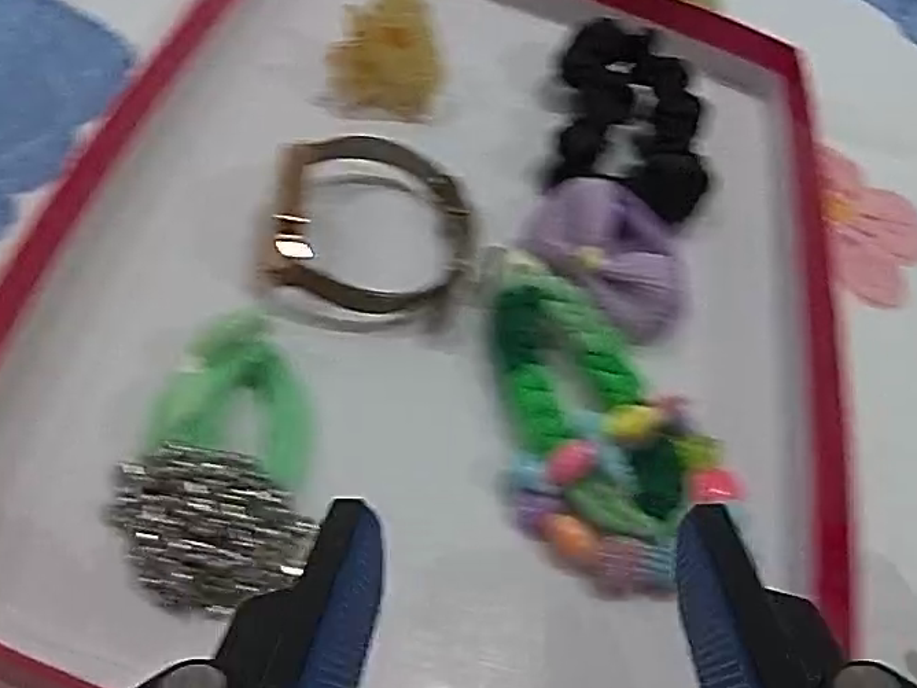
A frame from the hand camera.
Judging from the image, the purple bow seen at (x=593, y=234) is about 2in long.
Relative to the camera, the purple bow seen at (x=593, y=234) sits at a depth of 10in.
